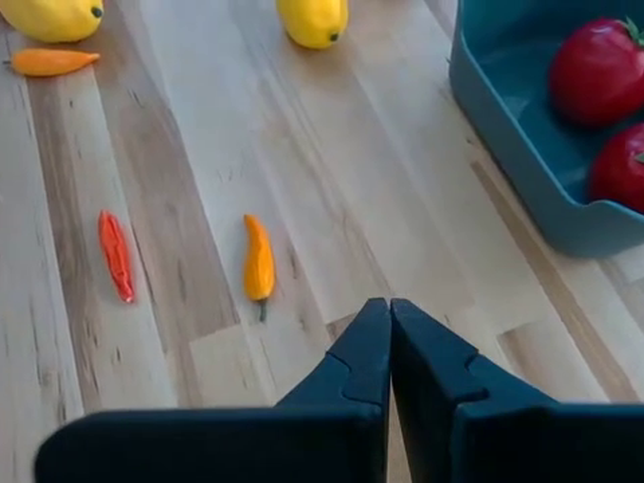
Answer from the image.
Question: What is the distance between the camera and the spot at pixel [478, 187]? Tell me briefly.
Answer: Roughly 29 cm from the viewpoint.

Question: need distance the spot at pixel [158, 158] to the spot at pixel [94, 146]
Tell me briefly.
Answer: Best guess: 4 cm.

Question: Estimate how far from the lens the spot at pixel [117, 144] is. Tell me briefly.
Answer: About 30 cm from the camera.

